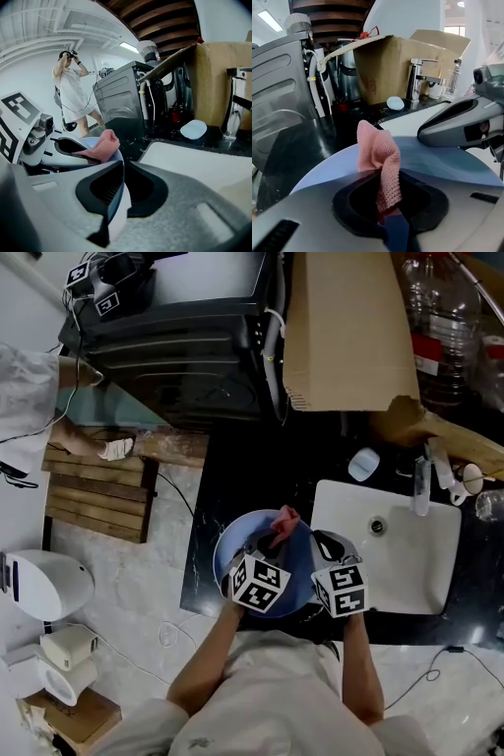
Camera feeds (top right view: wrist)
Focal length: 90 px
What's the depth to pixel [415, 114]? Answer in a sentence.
The z-distance from the camera to pixel [415, 114] is 11.6 inches.
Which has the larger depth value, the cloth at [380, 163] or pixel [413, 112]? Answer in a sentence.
From the camera's viewpoint, the farther of the cloth at [380, 163] and pixel [413, 112] is pixel [413, 112].
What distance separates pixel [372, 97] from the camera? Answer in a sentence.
The depth of pixel [372, 97] is 21.4 inches.
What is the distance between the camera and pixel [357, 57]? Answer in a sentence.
The range from the camera to pixel [357, 57] is 20.4 inches.
